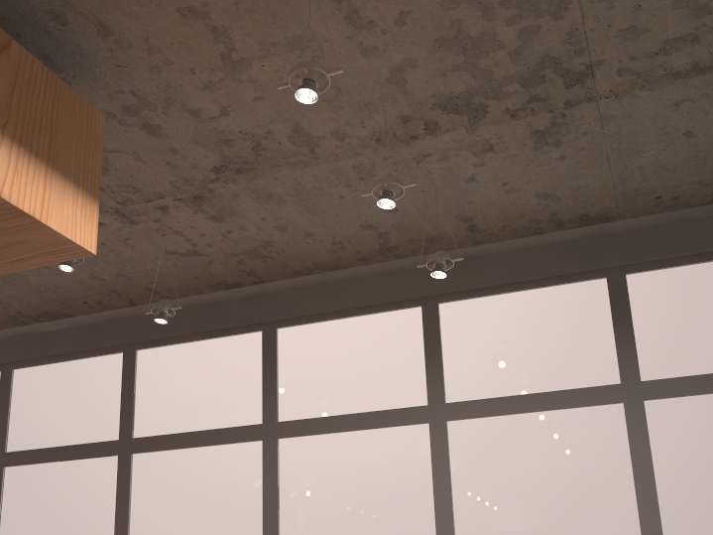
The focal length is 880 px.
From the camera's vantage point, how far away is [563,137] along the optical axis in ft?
13.3

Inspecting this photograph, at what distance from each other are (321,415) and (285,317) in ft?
2.17

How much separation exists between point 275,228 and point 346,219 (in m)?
0.40

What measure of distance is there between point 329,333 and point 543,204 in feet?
4.77

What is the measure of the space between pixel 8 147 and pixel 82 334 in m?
3.24

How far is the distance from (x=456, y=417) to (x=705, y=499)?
1.29 meters

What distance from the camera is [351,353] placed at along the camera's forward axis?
5135 millimetres

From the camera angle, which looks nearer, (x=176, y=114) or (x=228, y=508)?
(x=176, y=114)

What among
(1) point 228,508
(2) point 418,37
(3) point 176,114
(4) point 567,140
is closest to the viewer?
(2) point 418,37

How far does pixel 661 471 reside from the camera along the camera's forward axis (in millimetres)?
4345

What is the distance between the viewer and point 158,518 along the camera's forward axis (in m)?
5.18

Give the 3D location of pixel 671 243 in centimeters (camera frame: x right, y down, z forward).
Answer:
(164, -12, 469)

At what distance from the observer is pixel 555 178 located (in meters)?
4.40

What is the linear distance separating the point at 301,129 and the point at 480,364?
5.76 feet

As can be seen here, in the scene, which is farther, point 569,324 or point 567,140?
point 569,324

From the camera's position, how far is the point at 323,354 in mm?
5193

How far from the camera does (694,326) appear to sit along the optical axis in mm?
4546

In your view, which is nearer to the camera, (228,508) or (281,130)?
(281,130)

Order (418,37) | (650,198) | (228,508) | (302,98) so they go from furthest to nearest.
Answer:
(228,508) → (650,198) → (418,37) → (302,98)

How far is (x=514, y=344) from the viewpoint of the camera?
4828 mm

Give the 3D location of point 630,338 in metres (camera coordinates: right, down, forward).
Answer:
(1.42, 0.37, 4.63)

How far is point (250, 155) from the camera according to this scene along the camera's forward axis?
13.3 ft

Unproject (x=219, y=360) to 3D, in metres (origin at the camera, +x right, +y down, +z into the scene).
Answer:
(-0.86, 0.58, 5.42)
